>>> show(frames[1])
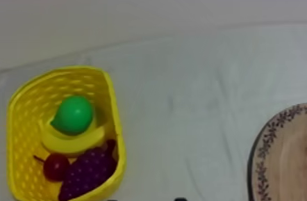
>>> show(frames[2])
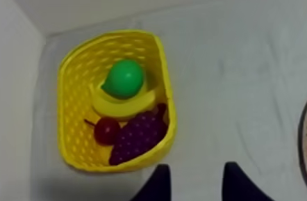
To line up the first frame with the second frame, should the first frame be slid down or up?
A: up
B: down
A
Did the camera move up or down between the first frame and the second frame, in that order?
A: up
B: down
B
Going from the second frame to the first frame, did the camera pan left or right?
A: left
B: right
B
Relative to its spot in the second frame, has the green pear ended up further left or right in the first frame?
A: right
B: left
B
